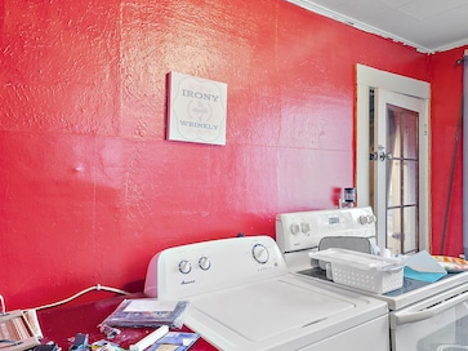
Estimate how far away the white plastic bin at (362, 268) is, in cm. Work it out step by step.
Edges: (311, 259), (404, 275)
Actual size ~ 36.7 cm
Size in pixels = sqrt((404 - 311)**2 + (275 - 259)**2) = 94 px
Focal length ~ 360 px
Depth = focal length * actual size / size in pixels = 360 * 36.7 / 94 = 140.6 cm
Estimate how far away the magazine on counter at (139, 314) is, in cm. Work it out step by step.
Edges: (107, 316), (183, 316)
Actual size ~ 24.3 cm
Size in pixels = 183 - 107 = 76 px
Depth = focal length * actual size / size in pixels = 360 * 24.3 / 76 = 115.1 cm
